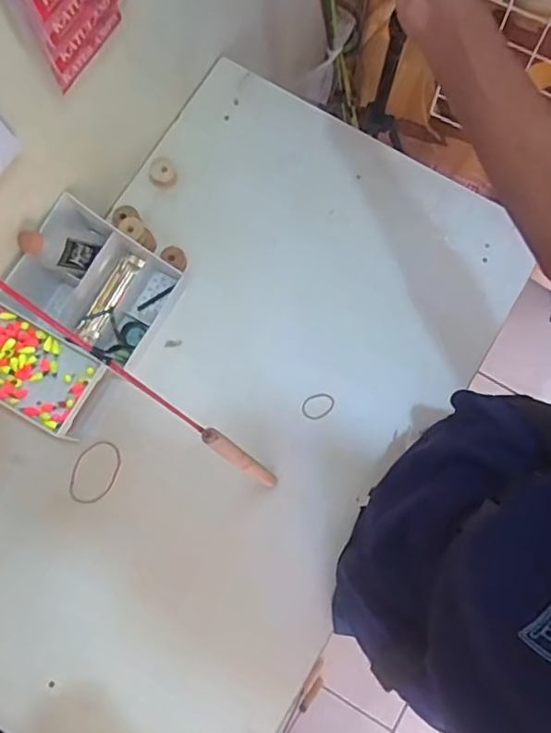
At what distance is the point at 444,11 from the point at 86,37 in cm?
30.9

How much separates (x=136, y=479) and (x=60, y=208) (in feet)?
1.05

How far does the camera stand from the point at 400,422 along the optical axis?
718 millimetres

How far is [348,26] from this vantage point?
0.76 meters

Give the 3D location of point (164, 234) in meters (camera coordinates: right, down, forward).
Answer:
(-0.138, -0.163, 0.727)

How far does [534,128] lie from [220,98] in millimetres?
455

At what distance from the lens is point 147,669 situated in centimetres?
65.3

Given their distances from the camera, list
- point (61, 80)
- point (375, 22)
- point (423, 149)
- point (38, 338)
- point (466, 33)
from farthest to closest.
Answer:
point (423, 149) > point (375, 22) > point (38, 338) > point (61, 80) > point (466, 33)

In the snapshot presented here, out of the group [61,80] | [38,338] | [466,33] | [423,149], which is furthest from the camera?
[423,149]

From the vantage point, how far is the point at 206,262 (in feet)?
2.41

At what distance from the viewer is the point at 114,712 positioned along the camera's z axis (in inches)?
24.94

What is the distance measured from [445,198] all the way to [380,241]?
0.10m

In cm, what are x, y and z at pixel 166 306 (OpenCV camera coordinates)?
(-13.3, -7.4, 72.1)

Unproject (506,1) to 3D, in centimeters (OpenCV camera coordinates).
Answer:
(31.8, -50.4, 81.0)

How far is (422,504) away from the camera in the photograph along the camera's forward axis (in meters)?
0.48

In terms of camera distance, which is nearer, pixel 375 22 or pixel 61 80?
pixel 61 80

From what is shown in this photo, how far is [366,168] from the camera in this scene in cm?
75.2

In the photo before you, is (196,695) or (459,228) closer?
(196,695)

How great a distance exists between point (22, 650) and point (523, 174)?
0.69m

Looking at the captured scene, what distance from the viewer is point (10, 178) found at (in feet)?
1.85

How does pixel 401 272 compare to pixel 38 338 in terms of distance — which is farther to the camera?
pixel 401 272

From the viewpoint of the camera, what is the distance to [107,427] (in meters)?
0.69

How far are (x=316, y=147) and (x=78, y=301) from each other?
14.12 inches
